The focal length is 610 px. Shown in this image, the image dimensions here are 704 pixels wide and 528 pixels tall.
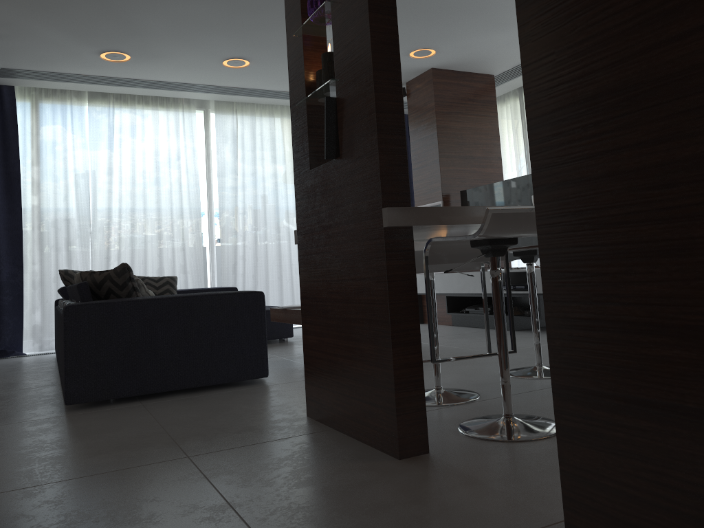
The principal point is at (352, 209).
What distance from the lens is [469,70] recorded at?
20.5 feet

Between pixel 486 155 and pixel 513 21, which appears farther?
pixel 486 155

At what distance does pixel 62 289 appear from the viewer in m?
4.57

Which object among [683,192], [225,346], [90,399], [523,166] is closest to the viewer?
[683,192]

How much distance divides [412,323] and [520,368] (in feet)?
5.04

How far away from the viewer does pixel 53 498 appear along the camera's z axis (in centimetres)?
168

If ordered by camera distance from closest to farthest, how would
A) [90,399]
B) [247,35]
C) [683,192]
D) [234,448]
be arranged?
[683,192] → [234,448] → [90,399] → [247,35]

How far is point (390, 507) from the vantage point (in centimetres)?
146

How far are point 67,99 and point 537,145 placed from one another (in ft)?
19.4

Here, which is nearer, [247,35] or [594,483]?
[594,483]

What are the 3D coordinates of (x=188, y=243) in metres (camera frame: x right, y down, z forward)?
(-1.75, 0.36, 6.52)

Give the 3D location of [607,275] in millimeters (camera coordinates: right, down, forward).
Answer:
(479, 123, 1139)

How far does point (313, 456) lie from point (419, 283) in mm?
4387

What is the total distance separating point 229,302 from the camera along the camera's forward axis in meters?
3.25

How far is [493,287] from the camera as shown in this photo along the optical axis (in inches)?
84.3

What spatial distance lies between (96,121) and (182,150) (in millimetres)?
903

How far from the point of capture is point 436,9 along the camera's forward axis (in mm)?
4716

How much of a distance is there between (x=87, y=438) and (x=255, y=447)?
74cm

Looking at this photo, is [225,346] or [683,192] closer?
[683,192]

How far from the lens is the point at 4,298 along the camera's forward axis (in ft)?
18.4

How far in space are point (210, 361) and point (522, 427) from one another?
68.5 inches

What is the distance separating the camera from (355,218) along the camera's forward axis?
206 cm

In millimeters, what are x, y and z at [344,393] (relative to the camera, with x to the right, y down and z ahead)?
(-28, 651, 2150)
